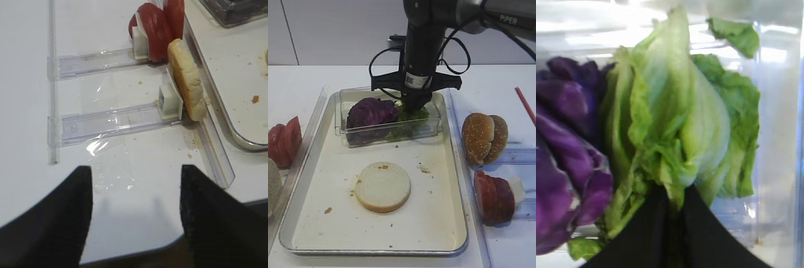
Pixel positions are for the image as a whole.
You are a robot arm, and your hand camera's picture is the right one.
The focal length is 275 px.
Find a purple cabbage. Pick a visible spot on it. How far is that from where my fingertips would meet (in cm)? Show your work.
Where the fingertips would meet: pixel (674, 203), depth ~ 11.9 cm
Purple cabbage: pixel (538, 169), depth ~ 10.6 cm
Ahead = object depth - fingertip depth = 10.6 - 11.9 = -1.3 cm
Right of the fingertips ~ -5.2 cm
Down from the fingertips ~ -1.7 cm
Total distance = sqrt(ahead**2 + right**2 + down**2) = sqrt((-1.3)**2 + (-5.2)**2 + (-1.7)**2) = 5.6 cm
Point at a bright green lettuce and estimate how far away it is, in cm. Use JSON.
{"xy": [673, 124], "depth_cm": 10.3}
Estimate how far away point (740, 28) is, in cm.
12.4
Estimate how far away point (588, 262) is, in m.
0.065
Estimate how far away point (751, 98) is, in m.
0.125
